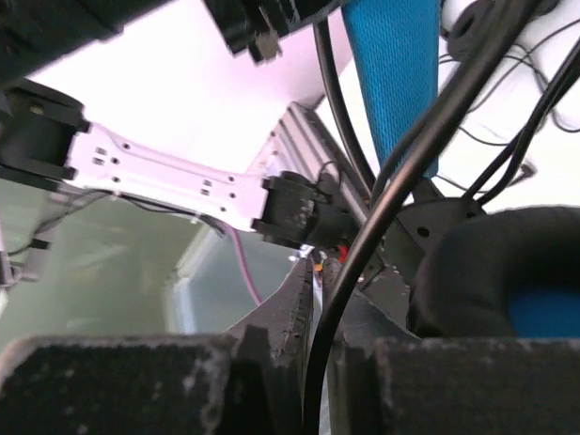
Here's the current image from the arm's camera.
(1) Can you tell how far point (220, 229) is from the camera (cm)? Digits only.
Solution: 86.4
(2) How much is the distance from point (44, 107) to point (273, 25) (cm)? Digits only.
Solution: 32.7
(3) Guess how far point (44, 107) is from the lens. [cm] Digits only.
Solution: 38.1
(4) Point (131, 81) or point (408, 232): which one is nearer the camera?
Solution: point (408, 232)
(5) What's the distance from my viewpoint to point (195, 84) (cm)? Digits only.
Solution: 69.6
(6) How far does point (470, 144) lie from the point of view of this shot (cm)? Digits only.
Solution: 43.8
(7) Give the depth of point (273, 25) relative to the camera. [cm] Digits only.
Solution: 13.8
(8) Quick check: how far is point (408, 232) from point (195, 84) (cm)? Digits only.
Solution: 62.8
